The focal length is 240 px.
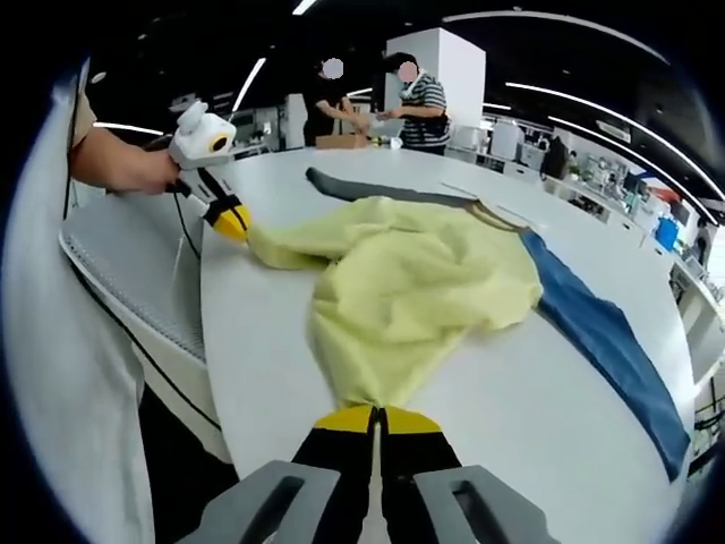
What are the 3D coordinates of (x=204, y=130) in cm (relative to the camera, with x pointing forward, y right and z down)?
(17.9, -19.5, -19.1)

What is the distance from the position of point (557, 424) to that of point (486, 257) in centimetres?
19.0

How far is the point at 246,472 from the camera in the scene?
0.297 ft

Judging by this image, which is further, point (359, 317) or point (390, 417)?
point (359, 317)

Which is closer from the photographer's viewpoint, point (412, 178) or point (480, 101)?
point (412, 178)

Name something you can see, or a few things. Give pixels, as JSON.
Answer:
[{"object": "blue sleeve", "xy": [607, 330]}]

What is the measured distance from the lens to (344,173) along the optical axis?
617 millimetres

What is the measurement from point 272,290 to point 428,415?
0.168m

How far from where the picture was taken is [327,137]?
50.11 inches

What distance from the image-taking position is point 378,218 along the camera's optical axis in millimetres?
317

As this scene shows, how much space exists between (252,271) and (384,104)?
3.575 metres

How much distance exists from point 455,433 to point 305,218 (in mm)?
341

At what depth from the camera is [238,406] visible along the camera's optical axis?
122 millimetres

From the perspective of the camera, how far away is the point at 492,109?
3983 mm

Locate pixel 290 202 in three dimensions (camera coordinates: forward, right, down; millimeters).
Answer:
(419, -156, -177)

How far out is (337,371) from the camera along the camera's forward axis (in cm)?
14.6

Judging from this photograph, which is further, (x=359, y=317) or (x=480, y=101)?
(x=480, y=101)

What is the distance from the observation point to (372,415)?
0.095 metres
